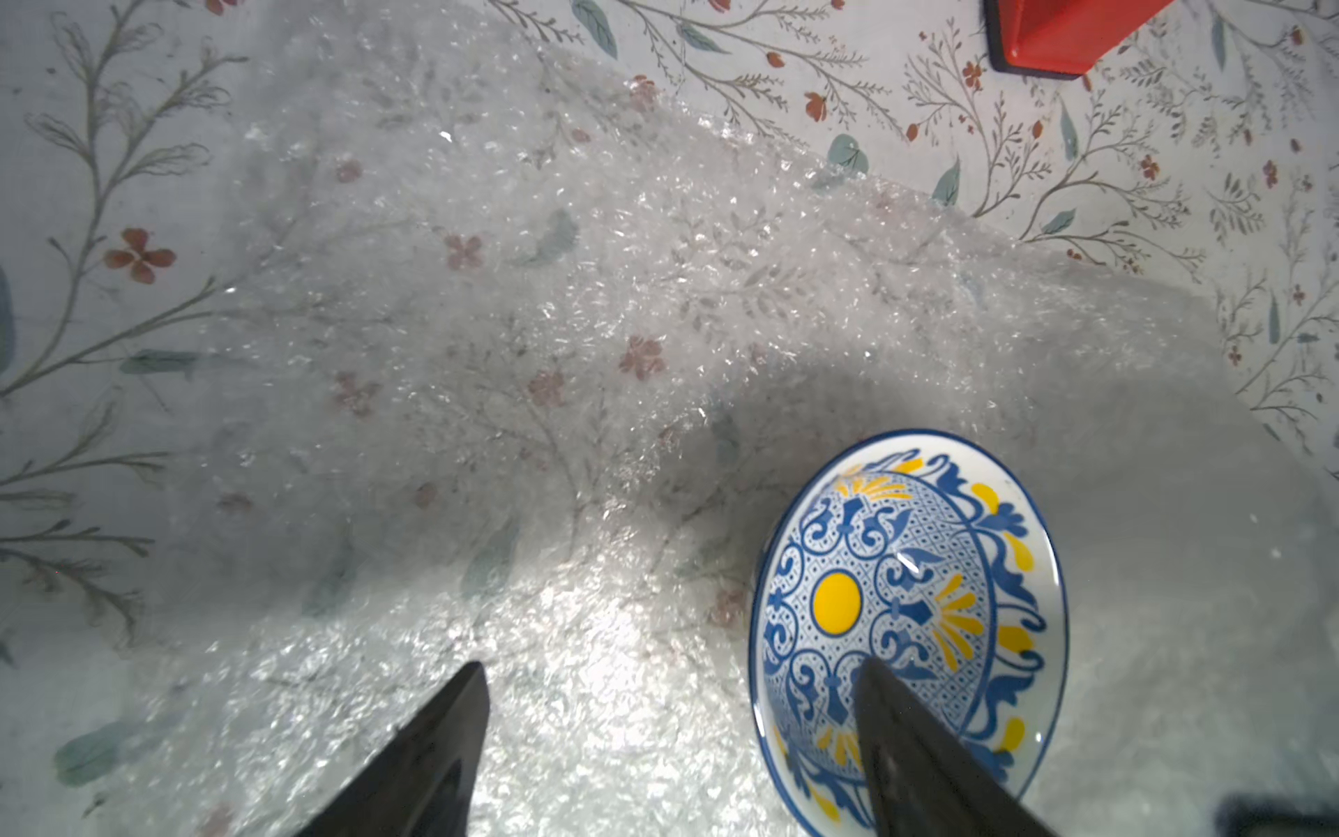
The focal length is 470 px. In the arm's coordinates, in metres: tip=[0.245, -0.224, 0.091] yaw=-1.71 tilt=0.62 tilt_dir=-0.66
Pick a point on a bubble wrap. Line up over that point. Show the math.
Bubble wrap: pixel (579, 326)
Going straight down, the gripper lands at: (597, 582)
Error right in the image: about -0.008 m
Error up in the image: about 0.086 m
Image right, in the arm's axes = (cos(yaw), sin(yaw)) = (cos(-1.71), sin(-1.71)) = (-0.139, -0.990)
Image up, in the arm's axes = (-sin(yaw), cos(yaw)) = (0.990, -0.139)
Move = error right * image right + error up * image up = -0.008 * (-0.139, -0.990) + 0.086 * (0.990, -0.139) = (0.086, -0.004) m
New position = tip + move = (0.245, -0.224) + (0.086, -0.004) = (0.331, -0.228) m
Distance to move = sqrt(0.086^2 + (-0.004)^2) = 0.086 m
Lined up to begin with (within 0.02 m)? 0.086 >= 0.02, so no
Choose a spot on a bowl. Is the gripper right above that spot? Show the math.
Bowl: pixel (905, 580)
Going straight down, the gripper lands at: (597, 582)
Error right in the image: about 0.123 m
Error up in the image: about -0.006 m
Image right, in the arm's axes = (cos(yaw), sin(yaw)) = (cos(-1.71), sin(-1.71)) = (-0.139, -0.990)
Image up, in the arm's axes = (-sin(yaw), cos(yaw)) = (0.990, -0.139)
Move = error right * image right + error up * image up = 0.123 * (-0.139, -0.990) + (-0.006) * (0.990, -0.139) = (-0.023, -0.121) m
New position = tip + move = (0.245, -0.224) + (-0.023, -0.121) = (0.222, -0.345) m
Distance to move = sqrt((-0.023)^2 + (-0.121)^2) = 0.123 m
Lined up (within 0.02 m)? 0.123 >= 0.02, so no
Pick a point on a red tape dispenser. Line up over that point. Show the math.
Red tape dispenser: pixel (1065, 37)
Going straight down, the gripper lands at: (597, 582)
Error right in the image: about 0.212 m
Error up in the image: about 0.223 m
Image right, in the arm's axes = (cos(yaw), sin(yaw)) = (cos(-1.71), sin(-1.71)) = (-0.139, -0.990)
Image up, in the arm's axes = (-sin(yaw), cos(yaw)) = (0.990, -0.139)
Move = error right * image right + error up * image up = 0.212 * (-0.139, -0.990) + 0.223 * (0.990, -0.139) = (0.191, -0.241) m
New position = tip + move = (0.245, -0.224) + (0.191, -0.241) = (0.436, -0.465) m
Distance to move = sqrt(0.191^2 + (-0.241)^2) = 0.308 m
Lined up to begin with (within 0.02 m)? 0.308 >= 0.02, so no
